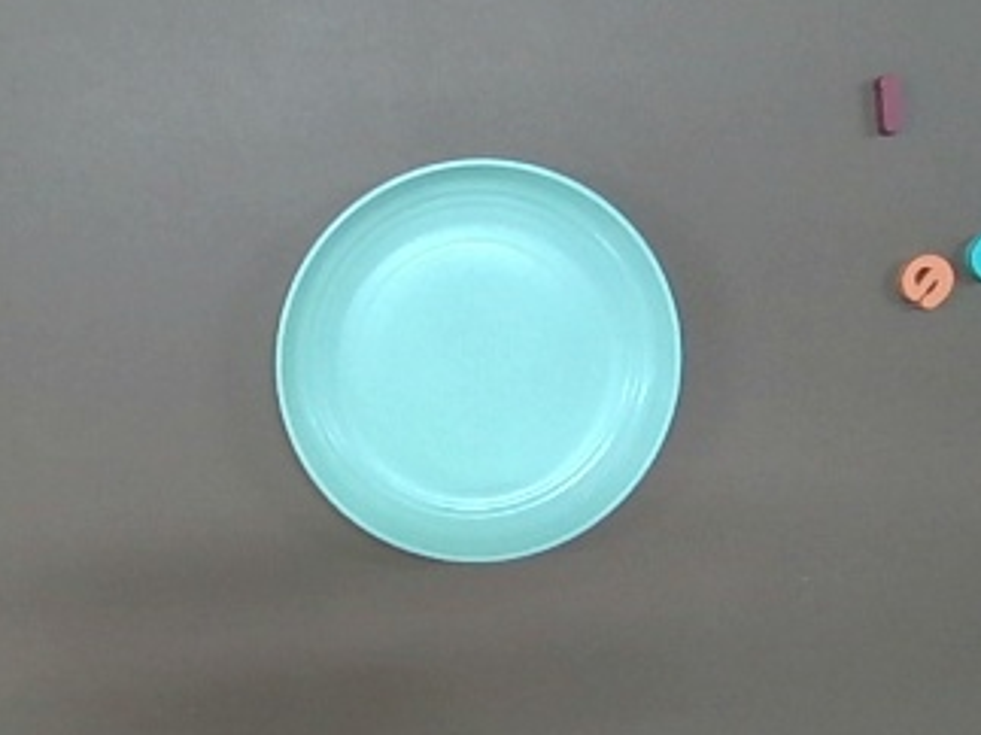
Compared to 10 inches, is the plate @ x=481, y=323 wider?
no
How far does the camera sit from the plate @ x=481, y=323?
23.1 inches
